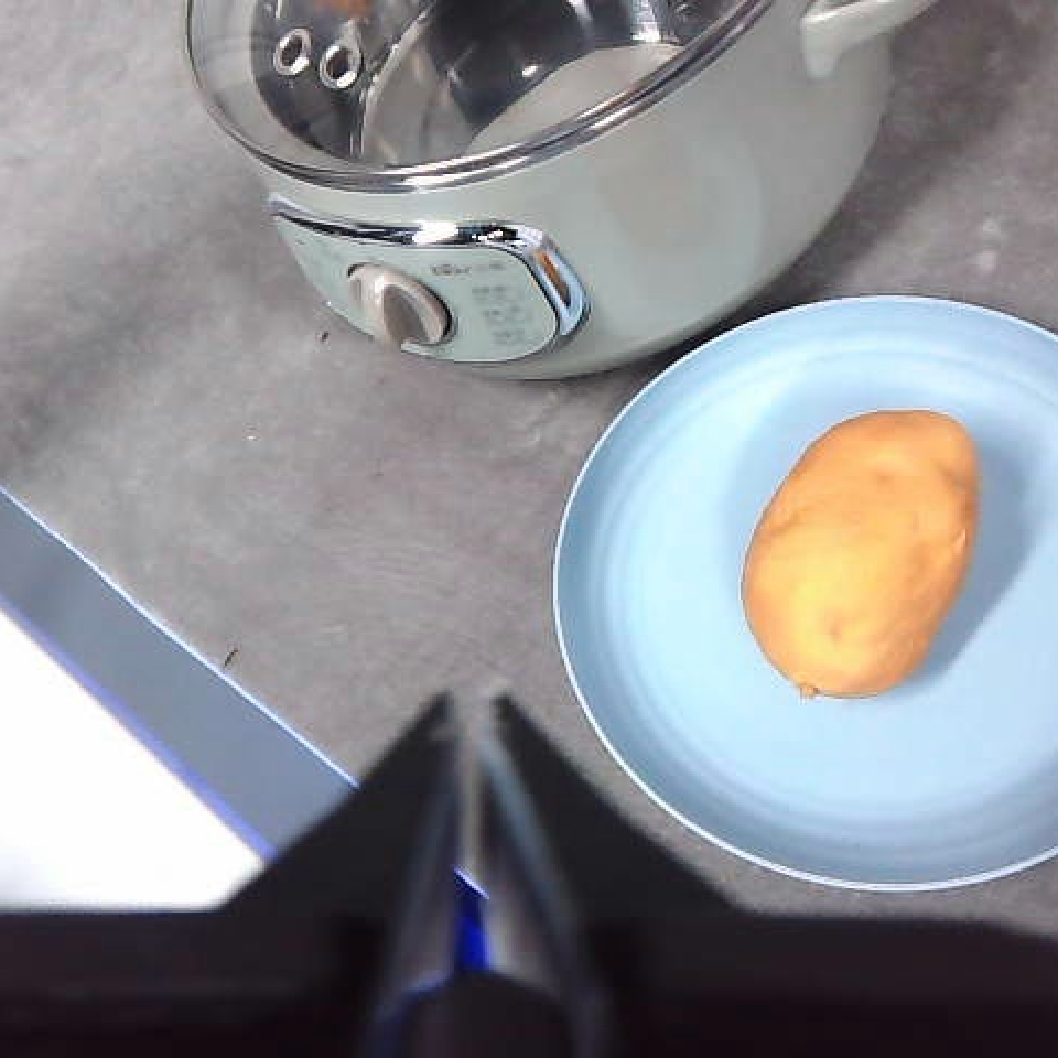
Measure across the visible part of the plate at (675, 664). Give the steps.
Physical span ≈ 20.0 cm
Opposite edges: (856, 298), (856, 889)
Span in the image = 889 − 298 = 591 px
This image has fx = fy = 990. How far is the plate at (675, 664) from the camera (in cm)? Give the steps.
Depth = focal length × physical span ÷ span in the image = 990 × 20.0 ÷ 591 = 33.5 cm
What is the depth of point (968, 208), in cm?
38.1
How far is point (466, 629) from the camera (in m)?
0.392
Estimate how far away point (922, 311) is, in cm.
34.8
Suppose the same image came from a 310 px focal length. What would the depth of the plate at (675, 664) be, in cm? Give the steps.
Depth = focal length × physical span ÷ span in the image = 310 × 20.0 ÷ 591 = 10.5 cm
